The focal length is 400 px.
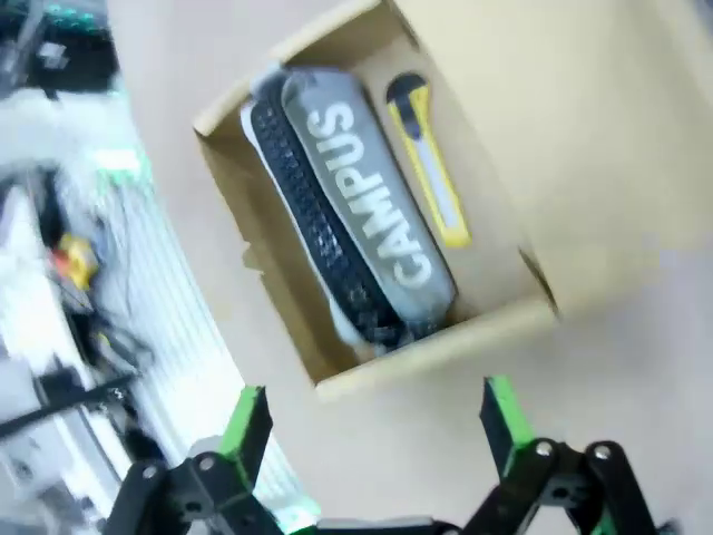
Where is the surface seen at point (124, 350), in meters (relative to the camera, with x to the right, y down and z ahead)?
(-0.466, 0.150, 0.706)

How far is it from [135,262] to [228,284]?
40.0 cm

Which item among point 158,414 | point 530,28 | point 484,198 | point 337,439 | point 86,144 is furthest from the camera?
point 158,414

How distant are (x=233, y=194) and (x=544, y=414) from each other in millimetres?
317

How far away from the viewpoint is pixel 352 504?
0.40 metres

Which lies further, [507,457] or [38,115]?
[38,115]

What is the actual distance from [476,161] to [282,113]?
0.15 meters

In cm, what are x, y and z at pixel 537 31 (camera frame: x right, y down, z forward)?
(10.9, -14.7, 19.2)

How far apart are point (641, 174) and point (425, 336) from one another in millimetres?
185

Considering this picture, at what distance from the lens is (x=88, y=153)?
1.734 feet

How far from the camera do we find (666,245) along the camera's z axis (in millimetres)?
186

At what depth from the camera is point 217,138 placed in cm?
30.6

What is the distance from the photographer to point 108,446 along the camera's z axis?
28.07 inches

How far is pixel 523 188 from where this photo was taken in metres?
0.21

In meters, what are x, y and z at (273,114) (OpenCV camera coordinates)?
(-0.054, -0.106, 0.244)

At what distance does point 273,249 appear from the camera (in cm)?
32.9

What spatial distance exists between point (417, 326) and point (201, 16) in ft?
1.39

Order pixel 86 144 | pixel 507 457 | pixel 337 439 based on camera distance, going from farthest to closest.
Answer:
pixel 86 144
pixel 337 439
pixel 507 457

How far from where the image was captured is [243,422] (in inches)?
4.59

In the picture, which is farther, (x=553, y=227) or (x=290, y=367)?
(x=290, y=367)

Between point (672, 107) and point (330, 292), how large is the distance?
0.26 m

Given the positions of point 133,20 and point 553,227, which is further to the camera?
point 133,20

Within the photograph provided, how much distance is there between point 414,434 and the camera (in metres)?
0.35
